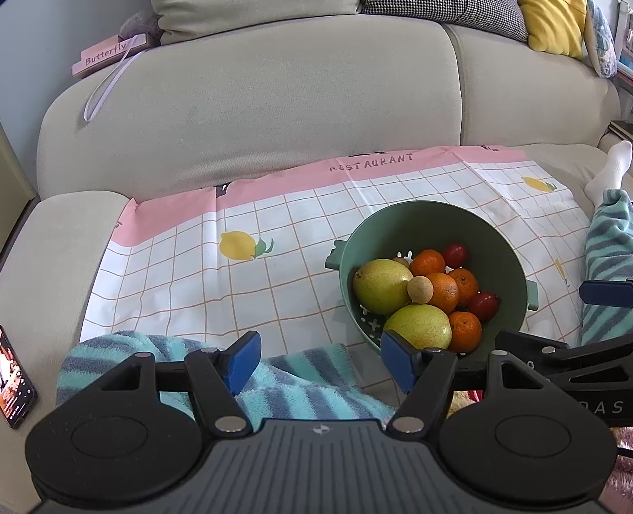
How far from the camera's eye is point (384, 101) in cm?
53.7

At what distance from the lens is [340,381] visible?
10.43 inches

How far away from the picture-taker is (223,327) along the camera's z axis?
1.075 ft

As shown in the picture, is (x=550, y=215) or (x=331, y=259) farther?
(x=550, y=215)

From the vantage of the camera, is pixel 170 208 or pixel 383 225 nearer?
pixel 383 225

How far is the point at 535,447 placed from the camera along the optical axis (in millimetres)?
41

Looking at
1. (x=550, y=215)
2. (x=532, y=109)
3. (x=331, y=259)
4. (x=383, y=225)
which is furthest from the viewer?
(x=532, y=109)

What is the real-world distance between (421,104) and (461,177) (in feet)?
0.64

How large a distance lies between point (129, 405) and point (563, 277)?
0.48 m

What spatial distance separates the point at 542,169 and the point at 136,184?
86.6 cm

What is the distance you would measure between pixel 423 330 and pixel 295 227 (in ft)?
0.77

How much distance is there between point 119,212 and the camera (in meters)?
0.49

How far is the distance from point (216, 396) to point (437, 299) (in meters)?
0.26

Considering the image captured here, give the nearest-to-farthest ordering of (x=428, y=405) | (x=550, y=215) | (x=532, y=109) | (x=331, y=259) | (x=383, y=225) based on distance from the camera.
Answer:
(x=428, y=405)
(x=331, y=259)
(x=383, y=225)
(x=550, y=215)
(x=532, y=109)

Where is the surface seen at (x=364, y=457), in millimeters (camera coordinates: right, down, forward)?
(9, 40, 50)

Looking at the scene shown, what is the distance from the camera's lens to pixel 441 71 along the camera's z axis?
52.6 centimetres

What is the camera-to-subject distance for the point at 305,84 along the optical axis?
49.5 centimetres

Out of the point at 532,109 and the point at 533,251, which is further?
the point at 532,109

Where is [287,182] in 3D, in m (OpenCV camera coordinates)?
(-0.049, -0.126, 0.497)

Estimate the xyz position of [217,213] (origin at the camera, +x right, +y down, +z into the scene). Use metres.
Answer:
(-0.157, -0.069, 0.460)

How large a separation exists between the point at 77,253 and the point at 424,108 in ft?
2.34

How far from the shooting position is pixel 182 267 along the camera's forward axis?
39.3cm

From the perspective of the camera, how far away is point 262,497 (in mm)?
39
